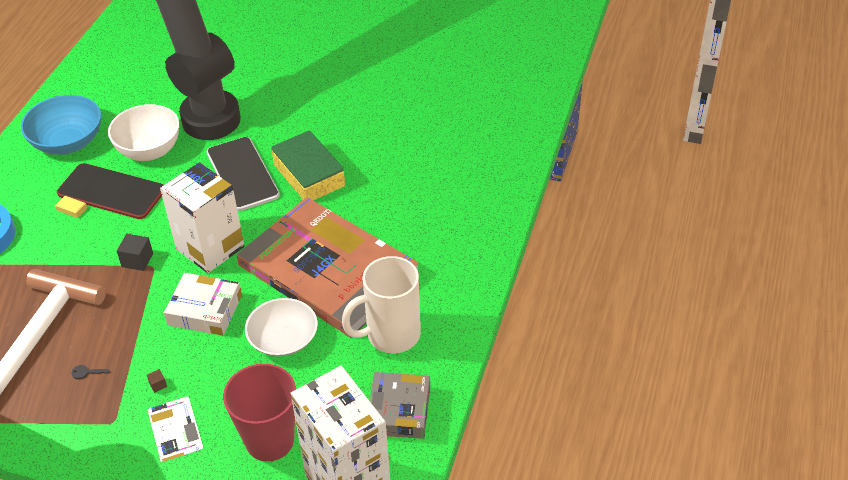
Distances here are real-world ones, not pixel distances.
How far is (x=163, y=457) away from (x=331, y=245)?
388mm

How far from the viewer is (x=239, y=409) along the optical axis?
4.612 feet

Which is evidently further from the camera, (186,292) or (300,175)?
(300,175)

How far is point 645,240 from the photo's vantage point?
2.94m

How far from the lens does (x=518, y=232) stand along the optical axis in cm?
167.3

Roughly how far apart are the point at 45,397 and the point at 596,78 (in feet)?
7.41

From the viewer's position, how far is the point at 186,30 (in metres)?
1.70

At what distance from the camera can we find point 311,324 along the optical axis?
1.54 meters

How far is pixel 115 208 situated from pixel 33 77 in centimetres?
193.2

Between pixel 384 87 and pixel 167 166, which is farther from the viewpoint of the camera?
pixel 384 87

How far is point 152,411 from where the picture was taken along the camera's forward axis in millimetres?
1470

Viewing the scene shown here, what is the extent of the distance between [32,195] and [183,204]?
1.112 feet

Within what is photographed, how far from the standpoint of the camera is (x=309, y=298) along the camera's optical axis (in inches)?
61.63

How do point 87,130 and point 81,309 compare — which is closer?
point 81,309

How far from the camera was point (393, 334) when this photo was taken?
1.50 metres

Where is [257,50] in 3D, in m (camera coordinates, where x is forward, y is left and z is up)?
(1.983, 0.289, 0.329)

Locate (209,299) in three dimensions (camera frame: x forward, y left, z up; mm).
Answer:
(1560, 293, -81)
